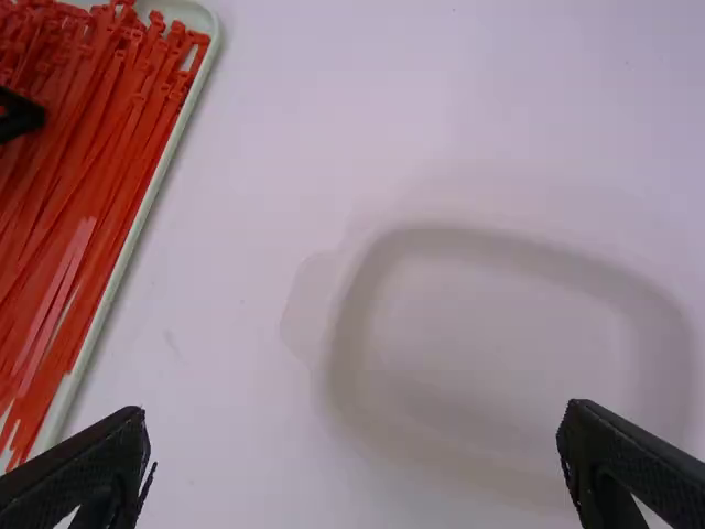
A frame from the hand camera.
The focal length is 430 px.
the white dish near <496, 343> left or right of hand: Right.
camera-to-white dish near <496, 343> distance: 10 inches.
